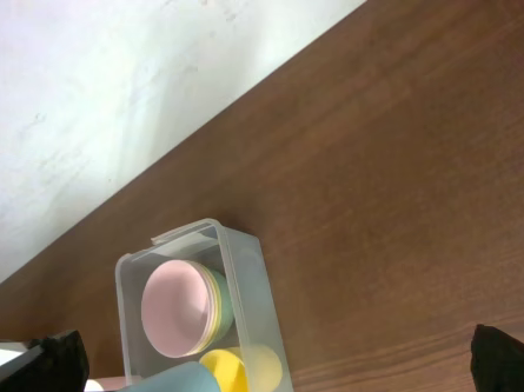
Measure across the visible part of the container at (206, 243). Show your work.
Actual span ≈ 20.2 cm
Edges: (123, 346), (275, 316)
Span in pixels = √((275 − 123)² + (346 − 316)²) = 155 px
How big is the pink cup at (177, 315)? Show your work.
Actual span ≈ 11.9 cm
Edges: (177, 260), (177, 357)
Span in pixels = 357 − 260 = 97 px
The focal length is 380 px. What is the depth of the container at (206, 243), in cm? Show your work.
Distance from the camera = focal length × actual span / span in pixels = 380 × 20.2 / 155 = 49.5 cm
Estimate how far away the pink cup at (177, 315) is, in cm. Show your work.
Distance from the camera = focal length × actual span / span in pixels = 380 × 11.9 / 97 = 46.6 cm
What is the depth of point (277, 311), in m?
0.483
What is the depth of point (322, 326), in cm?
44.8
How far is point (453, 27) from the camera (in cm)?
42.0
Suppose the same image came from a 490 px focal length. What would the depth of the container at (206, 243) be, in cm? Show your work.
Distance from the camera = focal length × actual span / span in pixels = 490 × 20.2 / 155 = 63.9 cm
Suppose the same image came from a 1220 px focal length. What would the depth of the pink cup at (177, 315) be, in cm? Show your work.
Distance from the camera = focal length × actual span / span in pixels = 1220 × 11.9 / 97 = 149.7 cm
